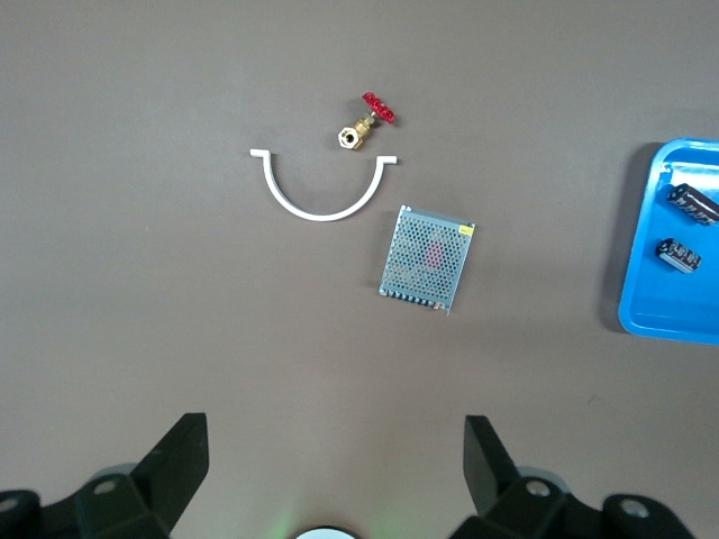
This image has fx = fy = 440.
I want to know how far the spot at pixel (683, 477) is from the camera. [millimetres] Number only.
660
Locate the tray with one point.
(674, 326)
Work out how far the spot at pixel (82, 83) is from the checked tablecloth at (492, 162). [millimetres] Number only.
No checked tablecloth visible.
